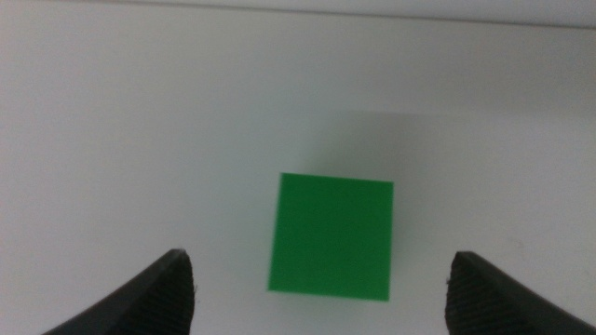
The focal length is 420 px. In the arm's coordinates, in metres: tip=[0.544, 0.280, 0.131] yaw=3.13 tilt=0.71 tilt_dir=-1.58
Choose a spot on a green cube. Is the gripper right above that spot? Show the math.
Green cube: pixel (332, 236)
Where the gripper would land: (312, 296)
Gap right in the picture ≈ 0.009 m
Gap up in the picture ≈ 0.025 m
Picture right, in the arm's axes = (cos(yaw), sin(yaw)) = (cos(3.13), sin(3.13)) = (-1.000, 0.012)
Picture up, in the arm's axes = (-sin(yaw), cos(yaw)) = (-0.012, -1.000)
Move = gap right × picture right + gap up × picture up = 0.009 × (-1.000, 0.012) + 0.025 × (-0.012, -1.000) = (-0.009, -0.025) m
Goal = tip + move = (0.544, 0.280) + (-0.009, -0.025) = (0.535, 0.255) m
Length of the move = √((-0.009)² + (-0.025)²) = 0.027 m
Lined up (within 0.02 m)? 0.027 ≥ 0.02, so no
